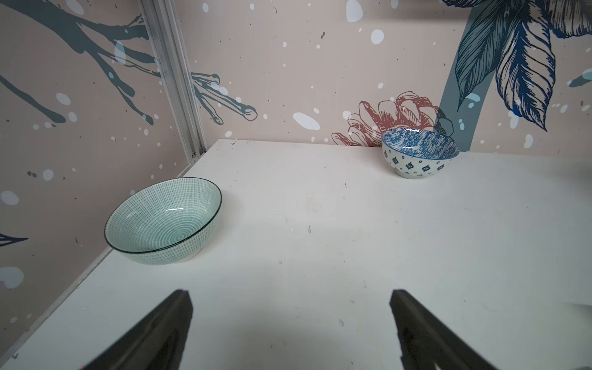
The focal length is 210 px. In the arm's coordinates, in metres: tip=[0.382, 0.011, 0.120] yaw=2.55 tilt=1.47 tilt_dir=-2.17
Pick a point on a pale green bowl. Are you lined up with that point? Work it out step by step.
Pale green bowl: at (164, 221)
Spot straight below the gripper: below the picture
Error right in the picture: about -0.158 m
Error up in the picture: about 0.138 m
Picture right, in the arm's axes = (cos(yaw), sin(yaw)) = (cos(2.55), sin(2.55)) = (-0.830, 0.558)
Picture up, in the arm's axes = (-sin(yaw), cos(yaw)) = (-0.558, -0.830)
Move = error right * picture right + error up * picture up = -0.158 * (-0.830, 0.558) + 0.138 * (-0.558, -0.830) = (0.054, -0.203) m
New position = tip + move = (0.382, 0.011) + (0.054, -0.203) = (0.436, -0.192) m
Length of the move = sqrt(0.054^2 + (-0.203)^2) = 0.210 m
Lined up (within 0.02 m)? 0.210 >= 0.02, so no
